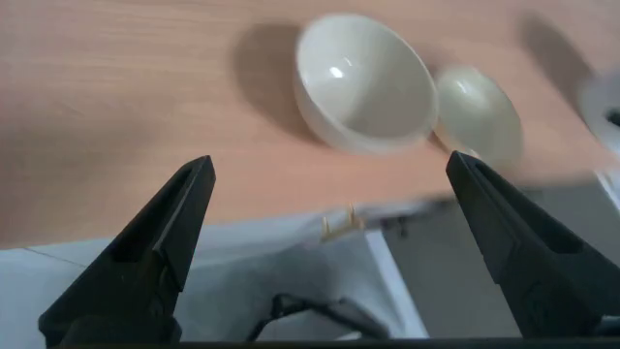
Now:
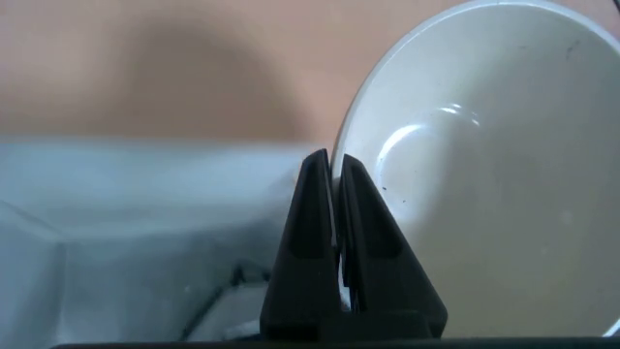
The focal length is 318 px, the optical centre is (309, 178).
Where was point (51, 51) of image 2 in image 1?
[129, 201]
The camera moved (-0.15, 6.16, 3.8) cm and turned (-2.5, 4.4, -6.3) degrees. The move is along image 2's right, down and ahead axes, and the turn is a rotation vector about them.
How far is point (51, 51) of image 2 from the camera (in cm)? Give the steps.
Match in image 1: (129, 201)
Lens distortion: small
Without the rotation = (129, 201) rotated by (2.5, -4.4, 6.3) degrees = (95, 166)
Shift in y = 166 - 51 = 115 px
Pixels from centre = 166 - 178 = -12 px
Depth = (focal length * move down - pixels from centre * move ahead) / shift = (318 * 6.16 - (-12) * 3.8) / 115 = (1958.88 - (-45.6)) / 115 = 2004.48 / 115 = 17.4 cm
